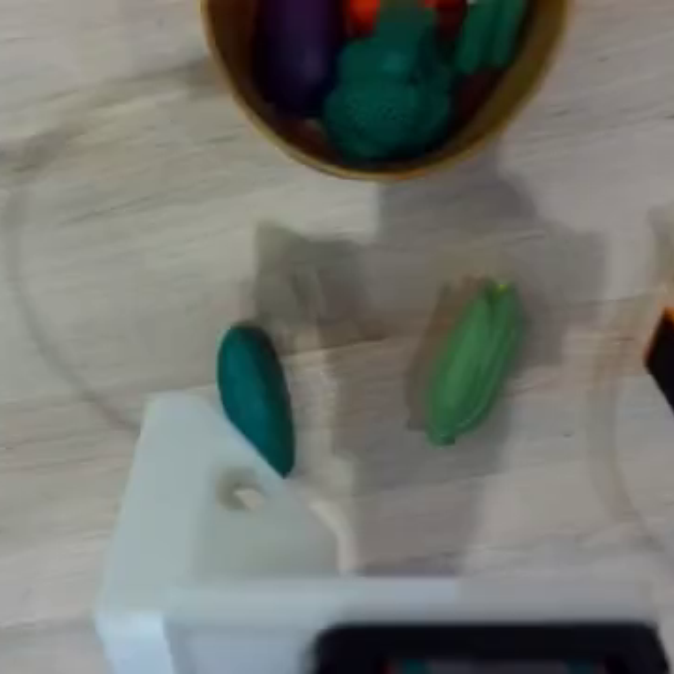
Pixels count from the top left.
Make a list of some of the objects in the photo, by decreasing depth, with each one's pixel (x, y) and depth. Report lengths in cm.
- dark green toy cucumber: [251, 382]; 35.8 cm
- dark green toy cucumber: [472, 364]; 35.4 cm
- purple toy eggplant: [296, 45]; 30.5 cm
- brown bowl: [497, 124]; 28.3 cm

